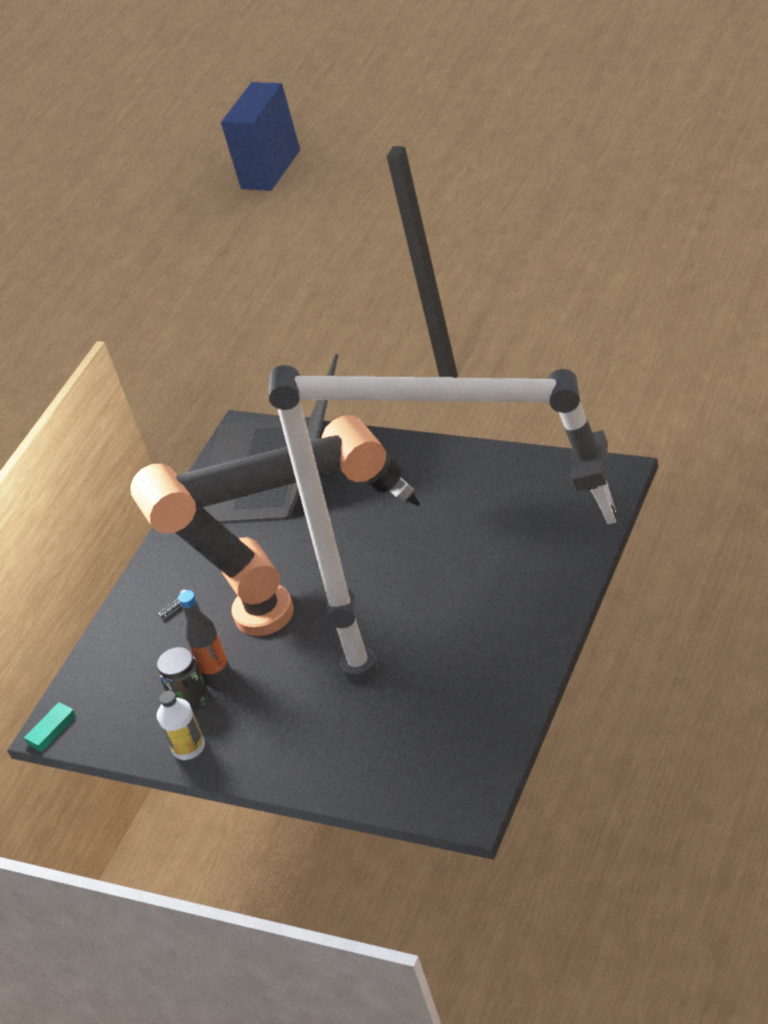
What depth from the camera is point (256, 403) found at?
5.923 m

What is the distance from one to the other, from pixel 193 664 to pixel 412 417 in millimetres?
2190

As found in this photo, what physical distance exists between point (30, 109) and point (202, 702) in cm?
452.9

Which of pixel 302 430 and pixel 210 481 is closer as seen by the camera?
pixel 302 430

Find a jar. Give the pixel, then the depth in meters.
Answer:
(183,676), 3.642 meters

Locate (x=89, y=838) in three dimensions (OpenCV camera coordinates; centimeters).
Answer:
(-71.8, 79.6, 460.4)

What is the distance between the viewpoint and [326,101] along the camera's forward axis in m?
7.188

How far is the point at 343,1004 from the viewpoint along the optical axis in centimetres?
320.3

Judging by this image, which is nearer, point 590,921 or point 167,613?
point 167,613

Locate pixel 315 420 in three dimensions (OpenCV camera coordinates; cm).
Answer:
(-14.8, -19.8, 409.3)

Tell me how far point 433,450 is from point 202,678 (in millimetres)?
785

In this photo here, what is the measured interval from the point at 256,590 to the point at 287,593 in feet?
0.379

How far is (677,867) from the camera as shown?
14.256 feet

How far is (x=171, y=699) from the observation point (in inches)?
139.26

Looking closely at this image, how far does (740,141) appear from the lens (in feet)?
21.081

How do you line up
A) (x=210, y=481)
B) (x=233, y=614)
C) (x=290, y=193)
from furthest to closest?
(x=290, y=193) → (x=233, y=614) → (x=210, y=481)

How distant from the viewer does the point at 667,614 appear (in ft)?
16.144

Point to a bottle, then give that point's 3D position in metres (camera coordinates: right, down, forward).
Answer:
(180, 726), at (-0.383, 0.404, 3.557)

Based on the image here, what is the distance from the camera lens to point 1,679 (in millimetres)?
4188
